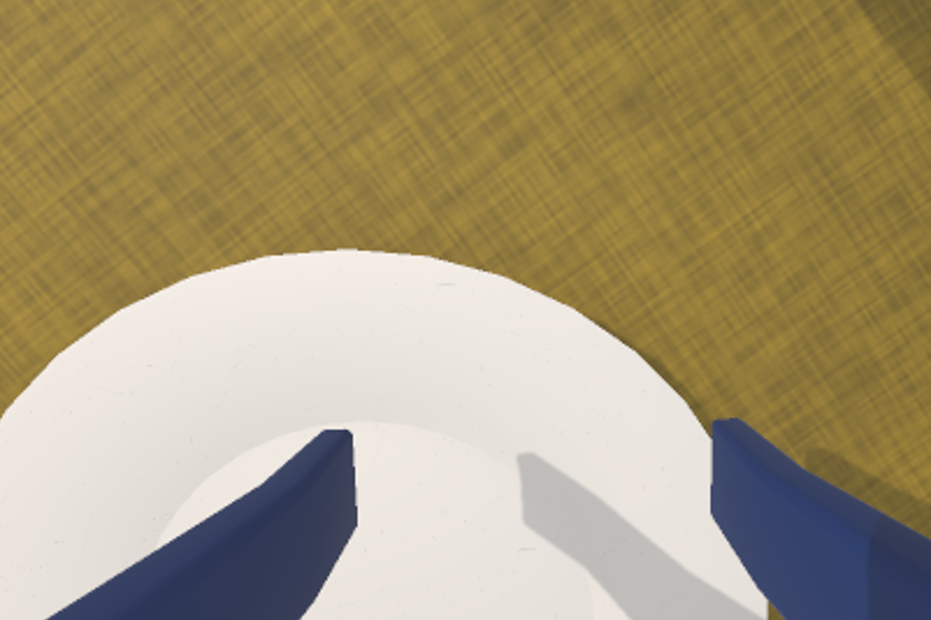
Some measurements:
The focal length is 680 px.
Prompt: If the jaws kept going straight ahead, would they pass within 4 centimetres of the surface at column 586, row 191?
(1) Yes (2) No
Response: 2

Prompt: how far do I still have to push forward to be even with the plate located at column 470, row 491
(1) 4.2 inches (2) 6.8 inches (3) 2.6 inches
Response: 3

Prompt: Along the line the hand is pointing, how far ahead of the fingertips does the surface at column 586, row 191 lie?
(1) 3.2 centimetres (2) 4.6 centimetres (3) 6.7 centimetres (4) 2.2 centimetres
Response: 3

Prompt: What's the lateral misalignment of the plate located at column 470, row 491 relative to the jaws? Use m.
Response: 0.019 metres left

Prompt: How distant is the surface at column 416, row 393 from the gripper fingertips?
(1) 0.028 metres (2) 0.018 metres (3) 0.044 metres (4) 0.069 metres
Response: 4

